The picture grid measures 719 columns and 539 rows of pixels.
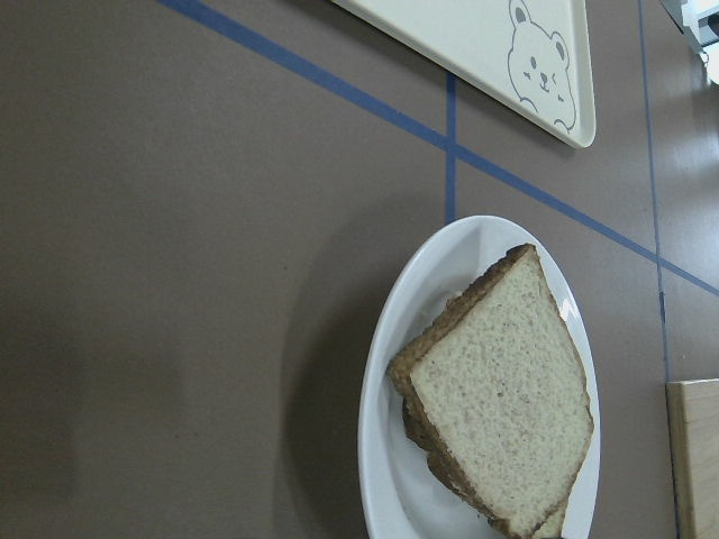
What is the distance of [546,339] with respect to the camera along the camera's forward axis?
28.3 centimetres

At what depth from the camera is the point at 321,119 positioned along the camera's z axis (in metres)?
0.27

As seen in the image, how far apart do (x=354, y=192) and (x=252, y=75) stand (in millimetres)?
76

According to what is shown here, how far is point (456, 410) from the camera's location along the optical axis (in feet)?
0.80

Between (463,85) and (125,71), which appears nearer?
(125,71)

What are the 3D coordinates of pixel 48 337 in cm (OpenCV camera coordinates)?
(-10.3, 2.2, 17.3)

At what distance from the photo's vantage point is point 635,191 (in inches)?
21.81

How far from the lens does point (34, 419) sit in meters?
0.17

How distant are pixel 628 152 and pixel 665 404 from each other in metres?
0.27

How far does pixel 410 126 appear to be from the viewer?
311 millimetres

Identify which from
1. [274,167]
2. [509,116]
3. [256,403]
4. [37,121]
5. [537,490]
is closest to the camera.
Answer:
[37,121]

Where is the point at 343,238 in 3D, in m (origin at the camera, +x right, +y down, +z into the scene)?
(-0.008, -0.017, 0.265)

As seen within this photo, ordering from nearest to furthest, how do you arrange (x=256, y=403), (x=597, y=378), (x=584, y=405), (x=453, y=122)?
(x=256, y=403) → (x=584, y=405) → (x=453, y=122) → (x=597, y=378)

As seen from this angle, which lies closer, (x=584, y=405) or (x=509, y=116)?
(x=584, y=405)

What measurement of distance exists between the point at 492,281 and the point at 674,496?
1.469 feet

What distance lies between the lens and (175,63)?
21.4 centimetres

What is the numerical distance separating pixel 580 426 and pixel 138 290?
0.25 m

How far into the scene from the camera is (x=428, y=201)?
31.5 cm

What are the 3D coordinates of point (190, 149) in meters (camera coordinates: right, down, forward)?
(-0.069, -0.050, 0.214)

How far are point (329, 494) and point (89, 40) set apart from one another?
21.3 cm

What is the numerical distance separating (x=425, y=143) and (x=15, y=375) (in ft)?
0.80

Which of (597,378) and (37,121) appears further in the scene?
(597,378)

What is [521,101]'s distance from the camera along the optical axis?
0.41 metres
